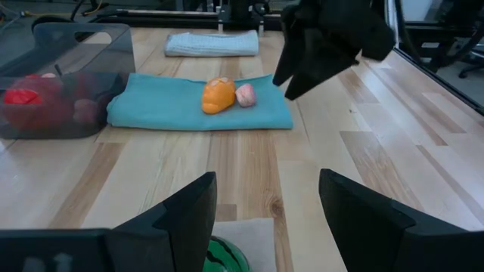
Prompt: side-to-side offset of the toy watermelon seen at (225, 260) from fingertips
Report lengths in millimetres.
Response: left 19

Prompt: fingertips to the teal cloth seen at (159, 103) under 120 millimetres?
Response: no

